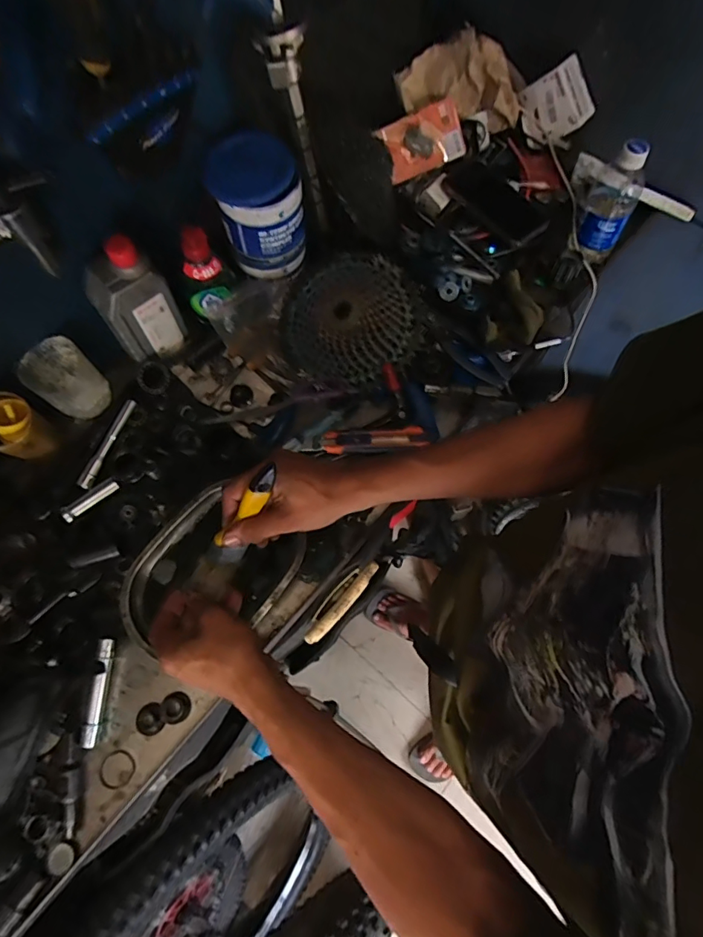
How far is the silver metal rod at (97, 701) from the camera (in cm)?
51.9
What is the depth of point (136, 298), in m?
0.567
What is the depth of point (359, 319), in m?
0.605
